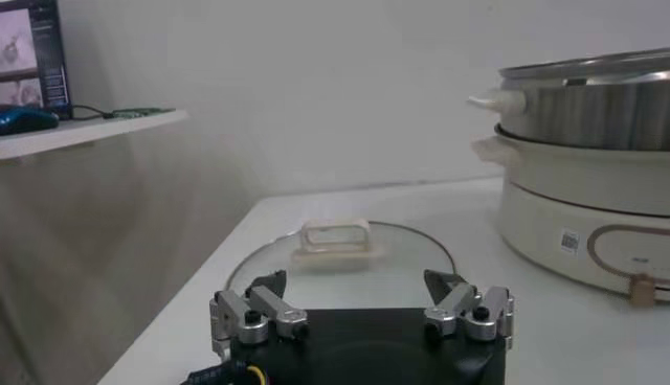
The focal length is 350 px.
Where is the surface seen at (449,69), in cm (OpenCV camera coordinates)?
(21.6, -24.4, 66.3)

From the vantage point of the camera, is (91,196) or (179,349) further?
(91,196)

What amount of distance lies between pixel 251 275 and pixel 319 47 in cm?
46.2

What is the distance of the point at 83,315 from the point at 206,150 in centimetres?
65.2

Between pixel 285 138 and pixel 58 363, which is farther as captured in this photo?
pixel 58 363

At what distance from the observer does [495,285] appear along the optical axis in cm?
37.7

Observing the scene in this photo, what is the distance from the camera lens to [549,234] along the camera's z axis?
0.36m

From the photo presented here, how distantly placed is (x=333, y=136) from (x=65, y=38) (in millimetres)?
611

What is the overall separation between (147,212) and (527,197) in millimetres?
822

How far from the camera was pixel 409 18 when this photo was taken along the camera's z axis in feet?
2.10

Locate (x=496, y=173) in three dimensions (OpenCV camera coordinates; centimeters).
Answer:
(33.1, -4.7, 71.7)

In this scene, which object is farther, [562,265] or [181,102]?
[181,102]

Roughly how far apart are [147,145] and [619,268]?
2.829ft

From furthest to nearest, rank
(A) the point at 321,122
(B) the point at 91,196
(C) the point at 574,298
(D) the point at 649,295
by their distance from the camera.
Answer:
(B) the point at 91,196 > (A) the point at 321,122 > (C) the point at 574,298 > (D) the point at 649,295

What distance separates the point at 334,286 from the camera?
40.9 centimetres

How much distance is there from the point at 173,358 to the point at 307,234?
0.19 metres

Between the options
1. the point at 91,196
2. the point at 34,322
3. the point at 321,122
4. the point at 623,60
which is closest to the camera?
the point at 623,60

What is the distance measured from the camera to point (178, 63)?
2.355 feet

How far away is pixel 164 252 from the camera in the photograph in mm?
872

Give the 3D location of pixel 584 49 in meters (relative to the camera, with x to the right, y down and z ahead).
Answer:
(0.454, -0.269, 0.626)

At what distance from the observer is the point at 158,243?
86.5cm

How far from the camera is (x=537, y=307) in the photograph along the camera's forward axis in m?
0.34

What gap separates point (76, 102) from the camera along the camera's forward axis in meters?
0.77
